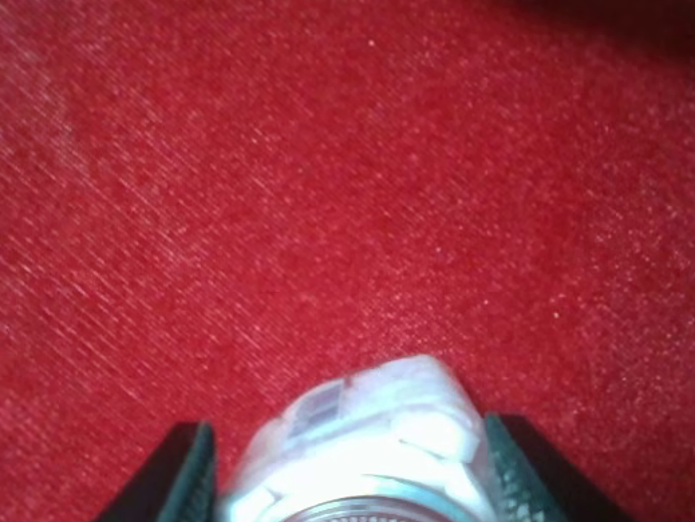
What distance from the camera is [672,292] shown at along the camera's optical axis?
165 millimetres

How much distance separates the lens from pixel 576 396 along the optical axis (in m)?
0.17

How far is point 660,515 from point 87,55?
0.15 m

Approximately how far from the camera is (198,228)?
163 mm

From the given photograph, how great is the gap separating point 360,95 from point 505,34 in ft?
0.10

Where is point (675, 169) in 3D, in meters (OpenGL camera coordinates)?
(0.064, 0.018, -0.164)

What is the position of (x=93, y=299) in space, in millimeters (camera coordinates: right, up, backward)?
(-52, -8, -165)

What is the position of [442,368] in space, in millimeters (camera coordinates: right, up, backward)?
(18, -21, -157)

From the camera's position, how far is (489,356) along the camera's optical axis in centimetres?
16.5

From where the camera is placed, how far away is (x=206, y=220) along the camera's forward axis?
163mm

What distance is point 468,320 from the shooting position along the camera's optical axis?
0.542ft

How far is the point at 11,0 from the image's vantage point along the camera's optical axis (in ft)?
0.53

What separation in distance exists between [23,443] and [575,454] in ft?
0.37

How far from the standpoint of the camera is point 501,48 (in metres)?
0.16

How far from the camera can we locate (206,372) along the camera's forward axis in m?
0.17

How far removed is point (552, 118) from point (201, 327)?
0.266ft

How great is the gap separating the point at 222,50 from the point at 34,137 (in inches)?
1.64

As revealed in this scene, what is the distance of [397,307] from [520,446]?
0.06 m
